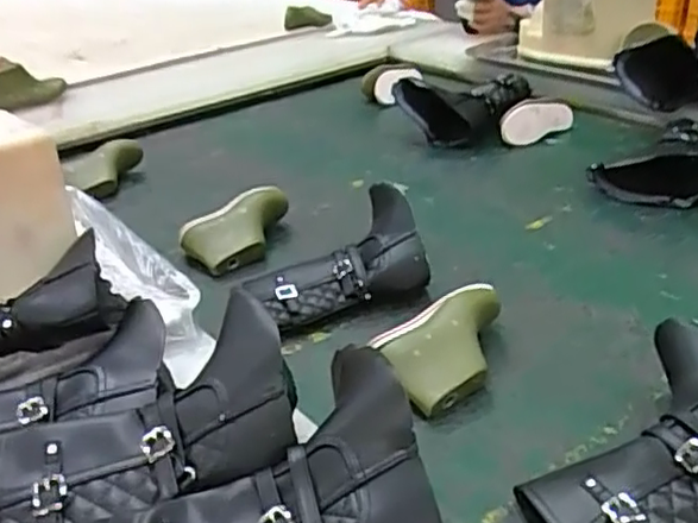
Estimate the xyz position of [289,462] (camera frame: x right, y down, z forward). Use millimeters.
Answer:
(-37, 124, 459)

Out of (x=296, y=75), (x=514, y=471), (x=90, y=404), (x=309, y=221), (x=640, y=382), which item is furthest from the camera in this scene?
(x=296, y=75)

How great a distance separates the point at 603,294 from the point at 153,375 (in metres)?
0.50

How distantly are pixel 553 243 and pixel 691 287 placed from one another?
16.9 centimetres

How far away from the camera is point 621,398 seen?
65.9 centimetres

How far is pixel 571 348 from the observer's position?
727 mm

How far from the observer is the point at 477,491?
1.875 ft

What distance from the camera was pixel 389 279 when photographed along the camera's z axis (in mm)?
792

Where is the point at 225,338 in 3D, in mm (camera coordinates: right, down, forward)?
(-87, 54, 524)

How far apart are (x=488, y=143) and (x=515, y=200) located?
22.0 centimetres

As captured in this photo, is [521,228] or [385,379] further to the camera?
[521,228]

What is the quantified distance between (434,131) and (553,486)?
2.556 ft

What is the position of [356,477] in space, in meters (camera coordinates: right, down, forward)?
(0.004, 0.129, 0.446)

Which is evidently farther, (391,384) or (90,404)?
(90,404)

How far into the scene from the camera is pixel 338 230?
1021mm

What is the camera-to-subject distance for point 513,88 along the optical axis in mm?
1267

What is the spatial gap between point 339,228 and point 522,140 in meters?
0.37

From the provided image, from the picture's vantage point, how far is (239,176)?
4.274 feet

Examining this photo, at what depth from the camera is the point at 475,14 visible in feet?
5.57

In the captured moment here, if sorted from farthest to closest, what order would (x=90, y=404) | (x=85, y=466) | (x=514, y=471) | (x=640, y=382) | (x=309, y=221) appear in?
1. (x=309, y=221)
2. (x=640, y=382)
3. (x=514, y=471)
4. (x=90, y=404)
5. (x=85, y=466)

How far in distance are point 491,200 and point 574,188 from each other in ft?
0.41

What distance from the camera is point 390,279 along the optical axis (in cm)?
79.2

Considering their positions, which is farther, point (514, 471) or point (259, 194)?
point (259, 194)
